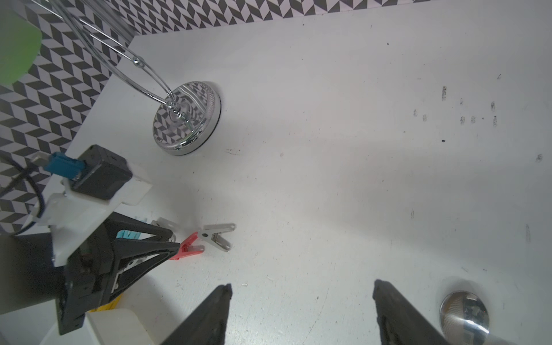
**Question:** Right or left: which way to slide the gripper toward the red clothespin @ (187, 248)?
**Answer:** left

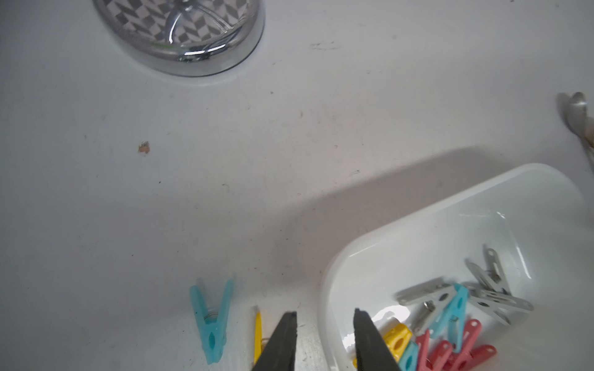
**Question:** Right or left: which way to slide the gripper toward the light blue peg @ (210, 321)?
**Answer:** left

